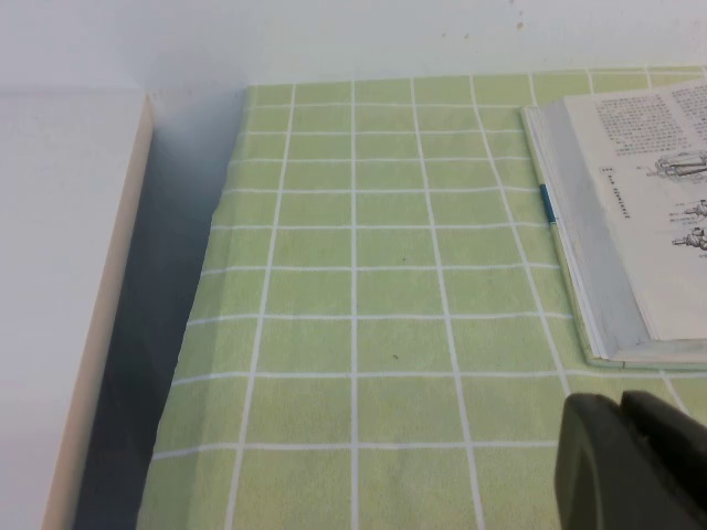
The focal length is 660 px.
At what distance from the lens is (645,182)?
0.434 metres

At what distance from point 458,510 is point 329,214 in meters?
0.227

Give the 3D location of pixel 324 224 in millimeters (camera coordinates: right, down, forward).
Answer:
(-17, -33, 441)

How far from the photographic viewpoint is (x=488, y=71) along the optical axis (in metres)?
0.606

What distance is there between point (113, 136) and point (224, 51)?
0.122m

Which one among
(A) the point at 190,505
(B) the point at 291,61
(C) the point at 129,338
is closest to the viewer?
(A) the point at 190,505

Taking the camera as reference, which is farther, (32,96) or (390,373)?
(32,96)

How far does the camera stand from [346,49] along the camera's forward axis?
0.584 meters

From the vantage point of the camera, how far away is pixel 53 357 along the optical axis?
14.05 inches

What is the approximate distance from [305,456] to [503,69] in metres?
0.436

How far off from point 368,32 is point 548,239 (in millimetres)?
266

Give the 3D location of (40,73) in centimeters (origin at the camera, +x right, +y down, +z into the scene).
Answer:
(-26.8, -17.5, 58.4)

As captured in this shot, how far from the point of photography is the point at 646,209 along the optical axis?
41.3cm

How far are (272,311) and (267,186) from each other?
0.434ft

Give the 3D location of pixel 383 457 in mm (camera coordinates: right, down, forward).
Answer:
(15, 83, 300)

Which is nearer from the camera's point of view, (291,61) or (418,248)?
(418,248)

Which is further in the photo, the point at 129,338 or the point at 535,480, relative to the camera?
the point at 129,338

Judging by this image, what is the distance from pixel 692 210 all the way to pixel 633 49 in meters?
0.260

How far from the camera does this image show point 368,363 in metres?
0.344

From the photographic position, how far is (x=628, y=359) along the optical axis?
1.105 ft

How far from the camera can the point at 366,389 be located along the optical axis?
331 millimetres

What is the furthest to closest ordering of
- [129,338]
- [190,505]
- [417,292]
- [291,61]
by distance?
[129,338] → [291,61] → [417,292] → [190,505]

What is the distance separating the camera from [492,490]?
286mm
